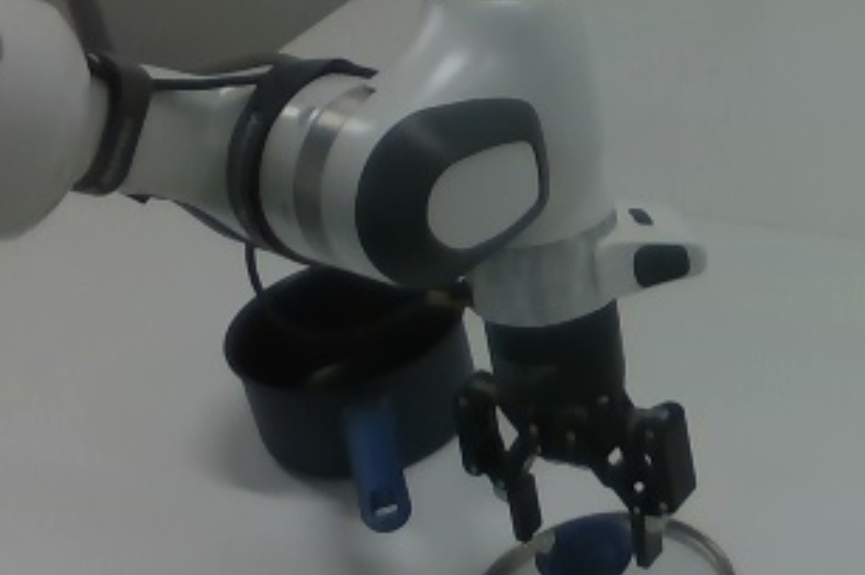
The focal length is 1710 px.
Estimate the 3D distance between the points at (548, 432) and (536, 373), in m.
0.063
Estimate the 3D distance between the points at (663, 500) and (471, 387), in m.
0.134
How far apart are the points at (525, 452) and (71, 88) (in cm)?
40.0
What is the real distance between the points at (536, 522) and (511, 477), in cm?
4.7
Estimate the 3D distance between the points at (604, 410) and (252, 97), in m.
0.255
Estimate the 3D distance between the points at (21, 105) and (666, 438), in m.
0.419
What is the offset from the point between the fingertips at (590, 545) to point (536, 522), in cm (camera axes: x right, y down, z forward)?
-3.4, -1.1, 2.0
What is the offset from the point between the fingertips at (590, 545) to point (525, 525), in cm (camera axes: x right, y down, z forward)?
-3.9, -1.1, 0.9
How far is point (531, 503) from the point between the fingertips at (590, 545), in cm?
4.5
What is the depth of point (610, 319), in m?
0.936
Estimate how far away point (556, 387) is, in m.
0.927
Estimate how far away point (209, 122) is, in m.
0.841
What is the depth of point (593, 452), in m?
0.958
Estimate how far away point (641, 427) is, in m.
0.949
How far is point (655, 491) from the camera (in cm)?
95.7
